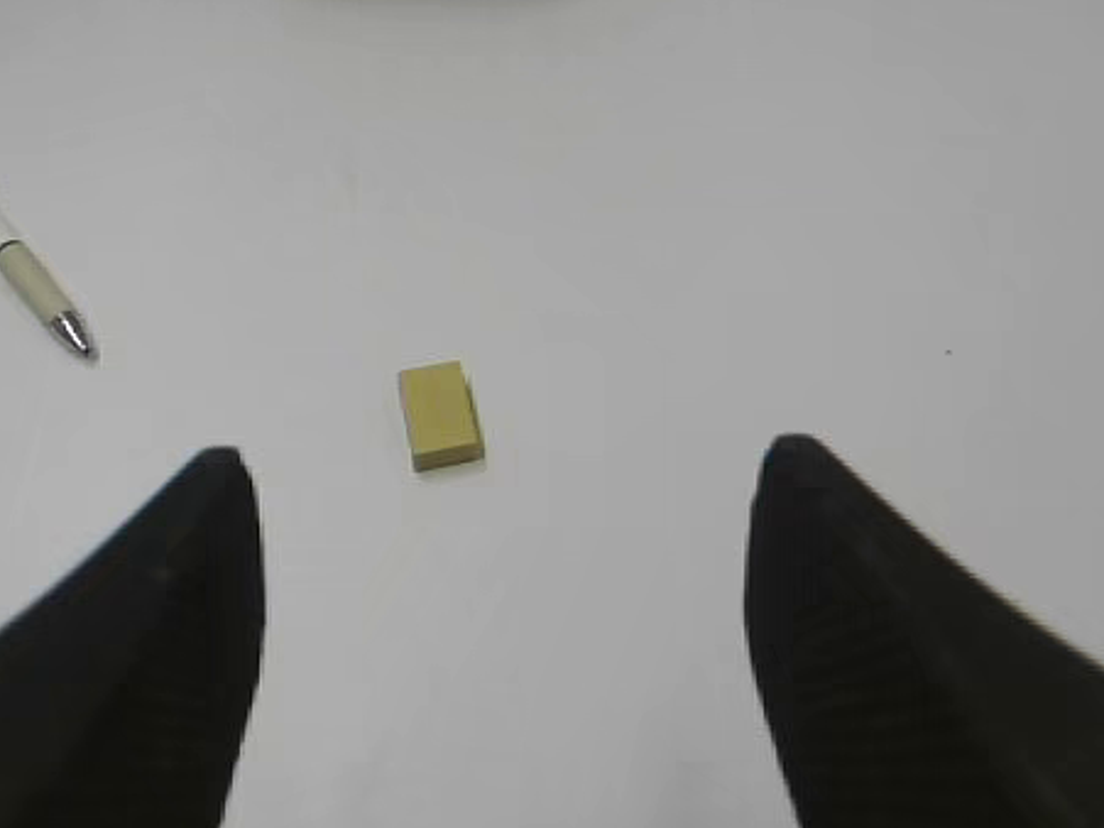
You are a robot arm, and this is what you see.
Operator: 1.7 inches wide hole, the eraser at (434,393) pass or not
Answer yes or no.
Robot: yes
Operator: how far away is the eraser at (434,393) from the camera in this shot
Report lengths in inches. A rough figure will do.
Robot: 15 inches
